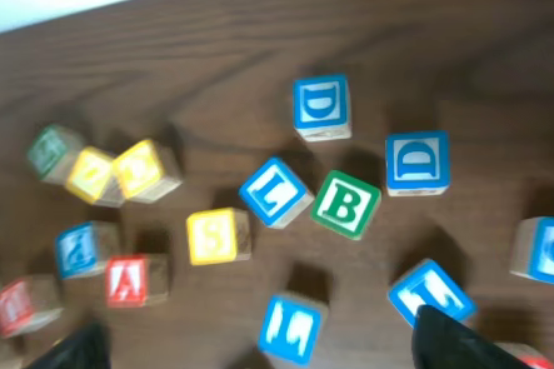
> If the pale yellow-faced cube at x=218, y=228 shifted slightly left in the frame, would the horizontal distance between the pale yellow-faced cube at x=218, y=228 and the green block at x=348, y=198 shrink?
no
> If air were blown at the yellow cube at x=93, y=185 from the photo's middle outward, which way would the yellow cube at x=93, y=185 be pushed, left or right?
left
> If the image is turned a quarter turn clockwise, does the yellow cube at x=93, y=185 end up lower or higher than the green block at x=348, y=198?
higher
